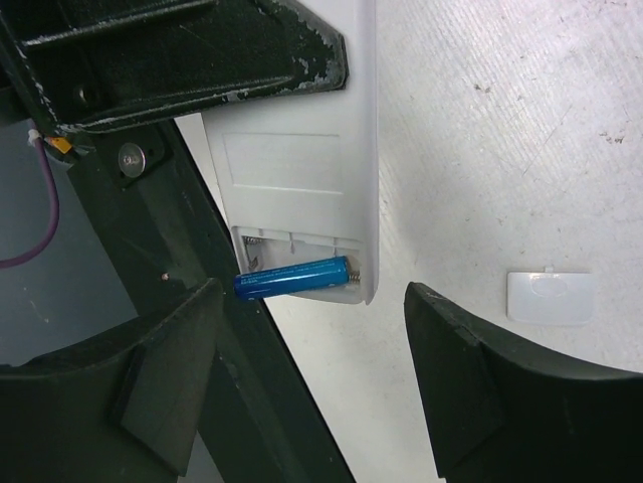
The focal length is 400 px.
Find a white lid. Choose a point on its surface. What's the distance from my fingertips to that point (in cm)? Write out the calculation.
Where the fingertips would meet: pixel (311, 290), depth: about 14.9 cm
White lid: pixel (550, 297), depth: about 25.1 cm
Forward = object depth - fingertip depth = 25.1 - 14.9 = 10.2 cm
Right of the fingertips: about 15.1 cm
Down from the fingertips: about 1.8 cm
Distance = sqrt(forward^2 + right^2 + down^2) = sqrt(10.2^2 + 15.1^2 + 1.8^2) = 18.3 cm
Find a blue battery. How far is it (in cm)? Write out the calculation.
Pixel: (323, 274)
Edges: (235, 290), (348, 269)
Size in pixels = sqrt((348 - 235)^2 + (290 - 269)^2) = 115 px
True size: about 4.3 cm
Distance from the camera = focal length * true size / size in pixels = 400 * 4.3 / 115 = 15.0 cm
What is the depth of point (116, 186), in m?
0.359
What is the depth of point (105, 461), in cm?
7.2
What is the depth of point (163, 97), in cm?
11.1
